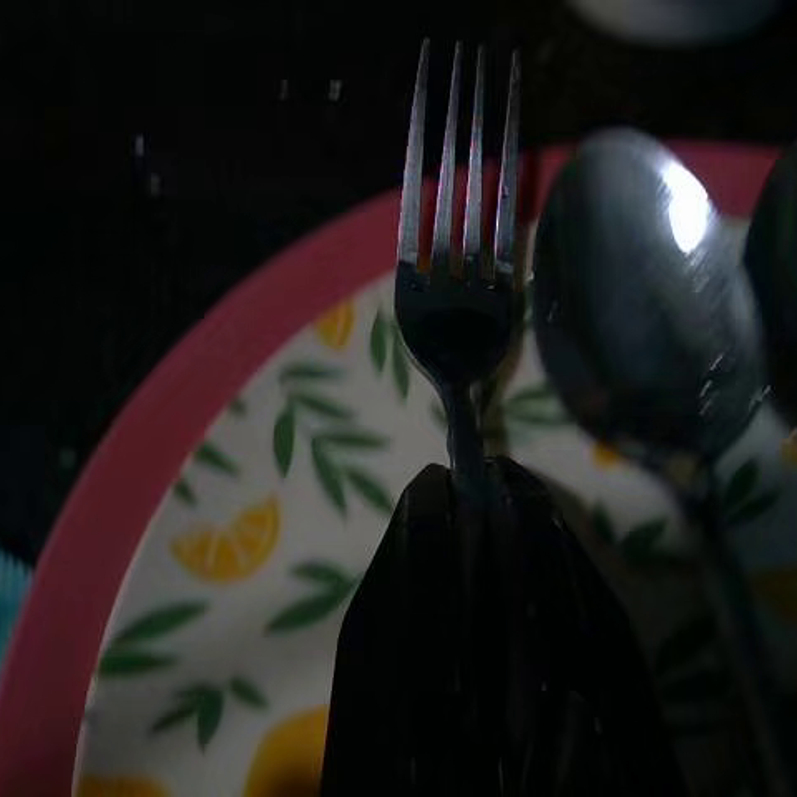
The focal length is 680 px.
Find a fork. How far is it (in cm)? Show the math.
Position in the image: (455, 298)
Edge pixels: (397, 276), (513, 276)
Apparent span = 513 - 397 = 116 px
Actual span ≈ 2.2 cm
Distance = focal length · actual span / apparent span = 680 · 2.2 / 116 = 12.9 cm
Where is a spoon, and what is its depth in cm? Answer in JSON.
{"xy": [646, 332], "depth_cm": 11.2}
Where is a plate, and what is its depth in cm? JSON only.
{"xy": [244, 480], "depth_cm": 11.9}
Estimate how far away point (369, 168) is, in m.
0.174
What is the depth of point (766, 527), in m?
0.111
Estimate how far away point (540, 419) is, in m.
0.123
